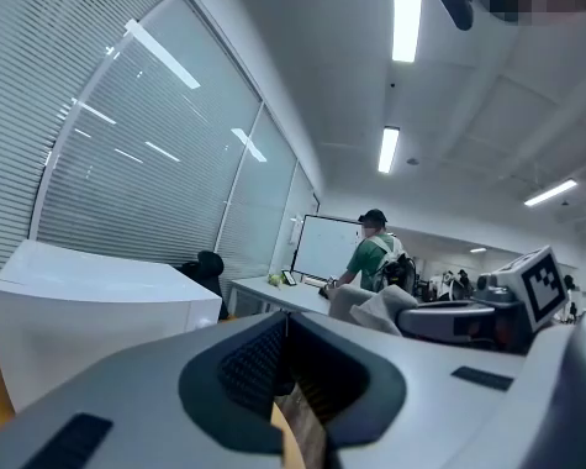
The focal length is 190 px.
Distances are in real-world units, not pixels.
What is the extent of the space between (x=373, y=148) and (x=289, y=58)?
2432 mm

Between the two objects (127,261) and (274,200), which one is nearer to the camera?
(127,261)

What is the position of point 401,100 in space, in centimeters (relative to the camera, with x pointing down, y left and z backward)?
(-202.7, -169.9, -225.2)

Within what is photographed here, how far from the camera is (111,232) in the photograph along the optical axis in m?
0.629

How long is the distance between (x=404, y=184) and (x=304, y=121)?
2798mm

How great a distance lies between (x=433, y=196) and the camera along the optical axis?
3.619 meters

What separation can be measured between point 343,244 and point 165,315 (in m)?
2.466

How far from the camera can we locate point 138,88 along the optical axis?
1.808 feet

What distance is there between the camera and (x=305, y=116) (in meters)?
2.447

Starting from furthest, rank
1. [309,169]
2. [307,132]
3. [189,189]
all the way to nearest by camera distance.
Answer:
[309,169] → [307,132] → [189,189]

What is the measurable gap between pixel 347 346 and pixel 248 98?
1.729m

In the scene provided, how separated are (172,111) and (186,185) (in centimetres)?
42.9

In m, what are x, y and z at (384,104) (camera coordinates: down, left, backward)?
(-2.005, -1.450, -2.375)

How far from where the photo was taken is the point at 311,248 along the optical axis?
271.2cm

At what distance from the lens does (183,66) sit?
2.304ft

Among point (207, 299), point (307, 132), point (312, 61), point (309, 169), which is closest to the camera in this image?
point (207, 299)

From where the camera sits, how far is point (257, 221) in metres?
1.821

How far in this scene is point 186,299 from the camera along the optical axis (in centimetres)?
35.5

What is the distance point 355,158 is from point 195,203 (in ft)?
12.461

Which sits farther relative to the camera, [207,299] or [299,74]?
[299,74]

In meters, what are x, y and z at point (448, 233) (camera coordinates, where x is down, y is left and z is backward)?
(0.025, -3.398, -3.446)

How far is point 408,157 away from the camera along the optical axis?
11.375 feet
